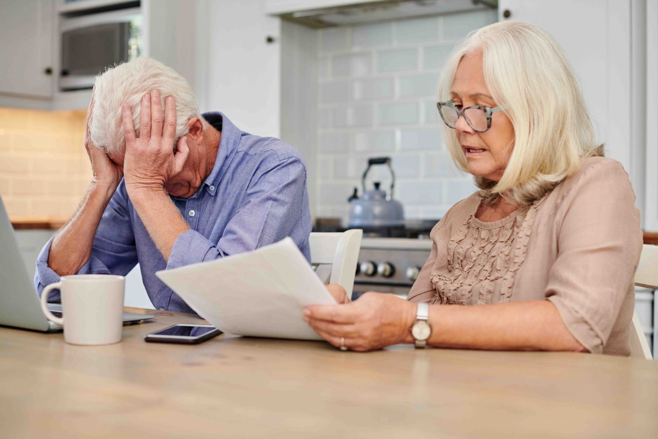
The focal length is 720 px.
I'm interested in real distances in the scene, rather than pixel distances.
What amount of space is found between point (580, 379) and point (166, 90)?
1121mm

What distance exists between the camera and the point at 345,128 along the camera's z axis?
3.64 metres

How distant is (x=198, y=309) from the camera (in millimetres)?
1109

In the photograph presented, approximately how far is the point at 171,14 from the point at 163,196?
2073mm

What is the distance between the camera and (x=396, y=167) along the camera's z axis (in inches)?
138

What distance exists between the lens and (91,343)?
3.51ft

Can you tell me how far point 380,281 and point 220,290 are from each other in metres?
1.91

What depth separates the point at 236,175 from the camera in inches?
68.2

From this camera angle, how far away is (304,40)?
141 inches

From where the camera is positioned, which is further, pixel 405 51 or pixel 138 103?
pixel 405 51

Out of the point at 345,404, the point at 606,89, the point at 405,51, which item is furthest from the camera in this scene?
the point at 405,51

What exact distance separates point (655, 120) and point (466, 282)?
1.58m

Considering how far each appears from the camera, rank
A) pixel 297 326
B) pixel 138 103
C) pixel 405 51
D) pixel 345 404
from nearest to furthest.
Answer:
pixel 345 404
pixel 297 326
pixel 138 103
pixel 405 51

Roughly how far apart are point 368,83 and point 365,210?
0.79m

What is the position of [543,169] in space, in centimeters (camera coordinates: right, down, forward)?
(39, -9, 132)

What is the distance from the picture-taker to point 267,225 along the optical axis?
153cm

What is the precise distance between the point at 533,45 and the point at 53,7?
3.13 meters

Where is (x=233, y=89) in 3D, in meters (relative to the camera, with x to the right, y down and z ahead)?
(-0.46, -0.62, 3.44)

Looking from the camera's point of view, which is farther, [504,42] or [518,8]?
[518,8]

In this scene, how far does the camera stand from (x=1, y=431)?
0.69 metres

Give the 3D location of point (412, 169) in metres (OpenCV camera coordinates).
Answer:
(0.40, -0.24, 3.48)

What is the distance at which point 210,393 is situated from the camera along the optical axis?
799 mm

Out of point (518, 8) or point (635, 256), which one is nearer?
point (635, 256)
